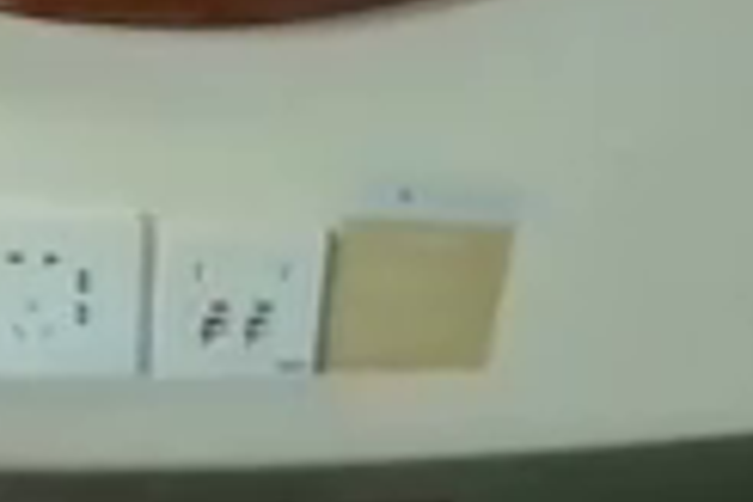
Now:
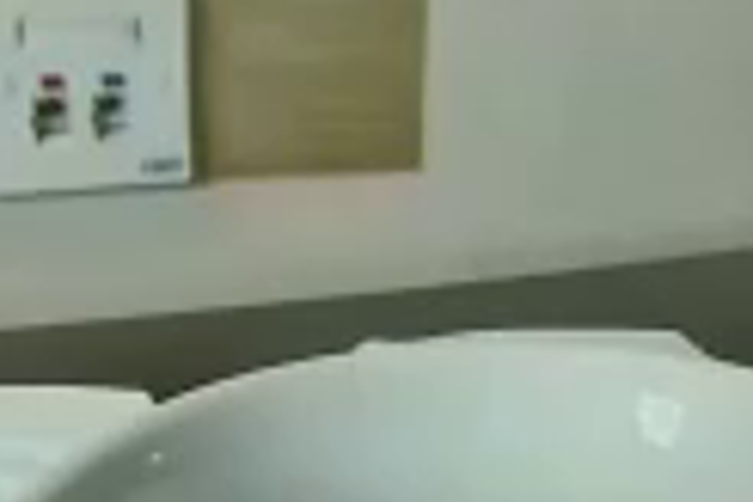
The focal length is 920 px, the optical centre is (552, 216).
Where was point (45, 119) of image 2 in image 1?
[211, 328]
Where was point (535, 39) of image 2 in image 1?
[593, 277]
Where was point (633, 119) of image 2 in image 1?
[663, 335]
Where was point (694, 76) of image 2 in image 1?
[722, 302]
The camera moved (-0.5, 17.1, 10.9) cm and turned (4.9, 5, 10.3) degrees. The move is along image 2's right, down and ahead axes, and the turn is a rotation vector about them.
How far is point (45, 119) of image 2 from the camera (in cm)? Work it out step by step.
In image 1: (211, 328)
Lens distortion: too large to triangulate
Estimated depth ~ 33.1 cm
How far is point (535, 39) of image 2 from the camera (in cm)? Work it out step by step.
In image 1: (593, 277)
Lens distortion: small
With the camera's turn undone = (593, 277) rotated by (-4.9, -5, -10.3) degrees = (531, 355)
Disparity in y = 355 - 39 = 316 px
Pixels from centre = 355 - 216 = 139 px
Depth = (focal length * move down - pixels from centre * move ahead) / disparity = (920 * 17.1 - 139 * 10.9) / 316 = (15732 - 1515.1) / 316 = 14216.9 / 316 = 45.0 cm
